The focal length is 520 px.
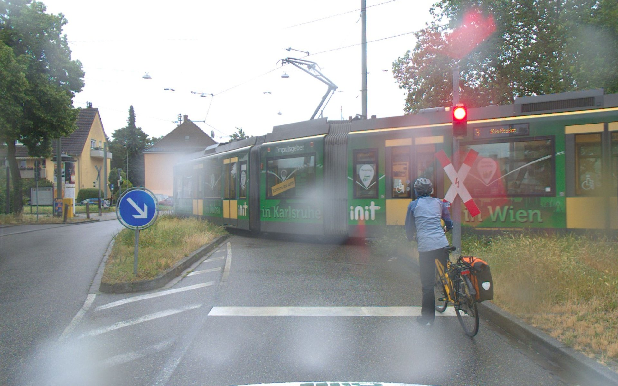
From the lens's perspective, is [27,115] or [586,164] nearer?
[586,164]

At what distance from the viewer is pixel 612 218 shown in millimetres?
10694

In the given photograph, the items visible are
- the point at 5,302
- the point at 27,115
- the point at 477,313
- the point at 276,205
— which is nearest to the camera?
the point at 477,313

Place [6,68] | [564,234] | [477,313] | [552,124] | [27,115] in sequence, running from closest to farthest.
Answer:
[477,313]
[564,234]
[552,124]
[6,68]
[27,115]

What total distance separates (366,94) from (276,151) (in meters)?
11.5

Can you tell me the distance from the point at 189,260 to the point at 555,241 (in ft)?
22.7

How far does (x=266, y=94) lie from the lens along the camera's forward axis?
23987mm

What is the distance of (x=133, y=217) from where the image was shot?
8577 mm

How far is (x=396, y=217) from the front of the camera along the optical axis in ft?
43.5

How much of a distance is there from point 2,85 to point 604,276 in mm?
23349

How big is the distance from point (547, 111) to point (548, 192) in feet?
5.65

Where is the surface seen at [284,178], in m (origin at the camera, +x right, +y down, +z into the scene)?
(-0.91, -0.33, 15.80)

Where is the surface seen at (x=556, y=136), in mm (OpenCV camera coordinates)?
(5267, -1116, 11302)

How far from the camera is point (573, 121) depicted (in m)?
11.1

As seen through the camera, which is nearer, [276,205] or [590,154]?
[590,154]

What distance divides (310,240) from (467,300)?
10241mm

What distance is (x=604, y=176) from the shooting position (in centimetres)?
1075

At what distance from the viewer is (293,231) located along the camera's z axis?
15.5 metres

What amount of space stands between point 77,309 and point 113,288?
2.21ft

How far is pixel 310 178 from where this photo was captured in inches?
581

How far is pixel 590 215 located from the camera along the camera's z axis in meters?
10.9

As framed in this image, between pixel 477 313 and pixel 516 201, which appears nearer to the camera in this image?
pixel 477 313

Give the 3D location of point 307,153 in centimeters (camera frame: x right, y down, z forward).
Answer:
(-20, -100, 1486)
